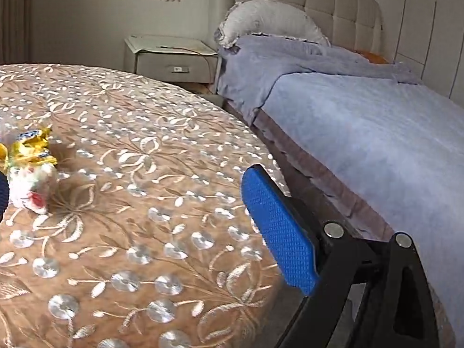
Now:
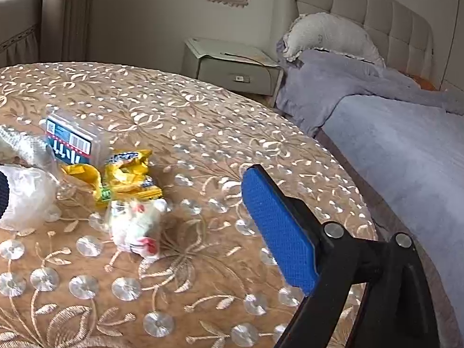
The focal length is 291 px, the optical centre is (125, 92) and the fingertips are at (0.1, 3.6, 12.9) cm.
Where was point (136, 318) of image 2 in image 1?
[27, 262]
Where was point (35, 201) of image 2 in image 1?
out of view
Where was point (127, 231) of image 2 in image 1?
[19, 189]
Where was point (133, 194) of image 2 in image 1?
[30, 162]
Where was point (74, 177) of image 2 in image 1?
out of view
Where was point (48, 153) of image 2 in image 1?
out of view
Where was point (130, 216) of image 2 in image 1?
[22, 177]
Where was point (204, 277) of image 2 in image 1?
[91, 231]
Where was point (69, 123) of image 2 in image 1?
out of view
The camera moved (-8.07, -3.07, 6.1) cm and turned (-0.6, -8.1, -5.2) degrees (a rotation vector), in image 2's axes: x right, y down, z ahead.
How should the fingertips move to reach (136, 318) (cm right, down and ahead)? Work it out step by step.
Same point in image 1: (27, 262)
Lens distortion: too large to triangulate
Depth by eye ~ 17.8 cm
Right of the camera ~ 0.9 cm
Down from the camera ~ 17.9 cm
Offset = (right, down, depth) - fingertips = (0.9, 17.9, 17.8) - (0.1, 3.6, 12.9) = (0.8, 14.3, 4.9) cm
Between the fingers? no
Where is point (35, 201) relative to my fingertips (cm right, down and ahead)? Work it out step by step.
Same point in image 1: out of view, so can't triangulate
Depth by eye ~ 23.4 cm
Right of the camera ~ -7.9 cm
Down from the camera ~ 9.6 cm
Offset = (right, down, depth) - fingertips = (-7.9, 9.6, 23.4) - (0.1, 3.6, 12.9) = (-8.0, 6.0, 10.5) cm
Between the fingers? no
